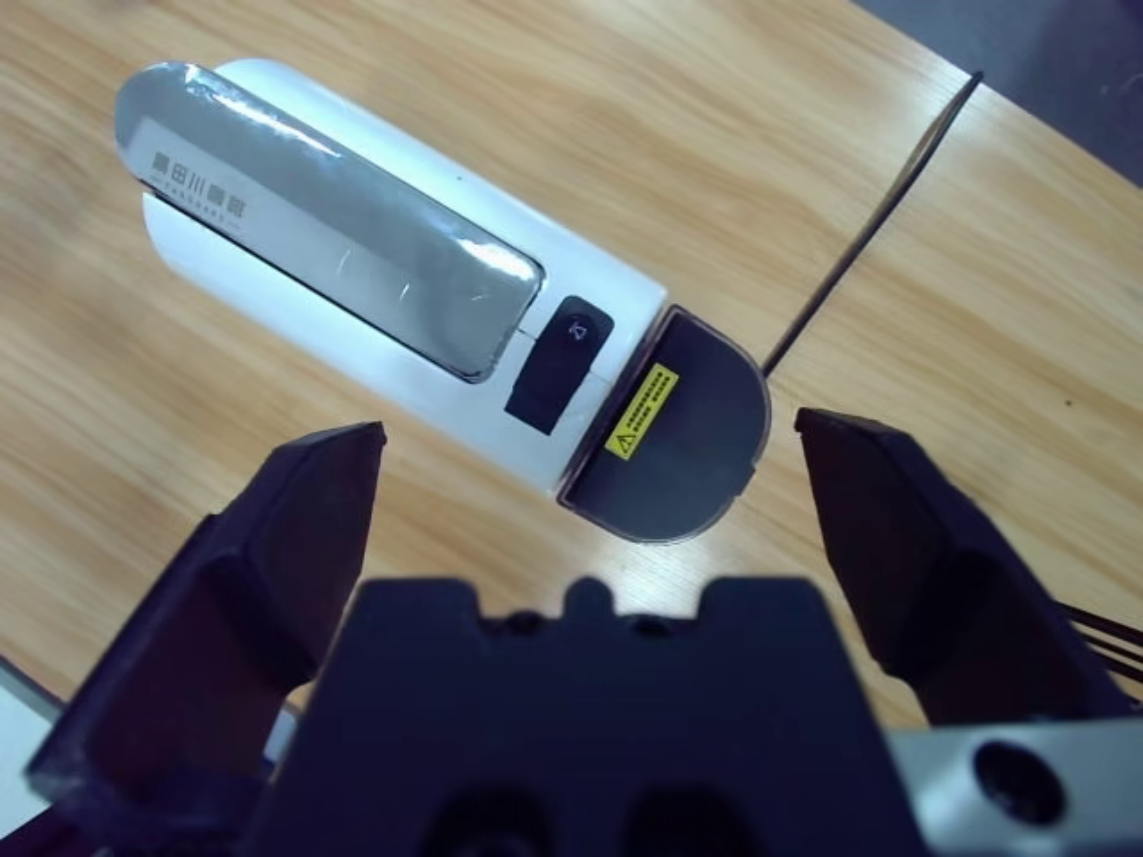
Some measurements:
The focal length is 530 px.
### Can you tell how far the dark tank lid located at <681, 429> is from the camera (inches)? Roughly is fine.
9 in

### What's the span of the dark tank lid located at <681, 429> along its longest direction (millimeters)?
100 mm

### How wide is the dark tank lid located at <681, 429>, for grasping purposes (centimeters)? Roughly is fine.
7 cm

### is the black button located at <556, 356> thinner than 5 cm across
yes

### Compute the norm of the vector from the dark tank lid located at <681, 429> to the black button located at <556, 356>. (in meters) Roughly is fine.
0.08 m

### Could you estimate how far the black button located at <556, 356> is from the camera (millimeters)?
187 mm

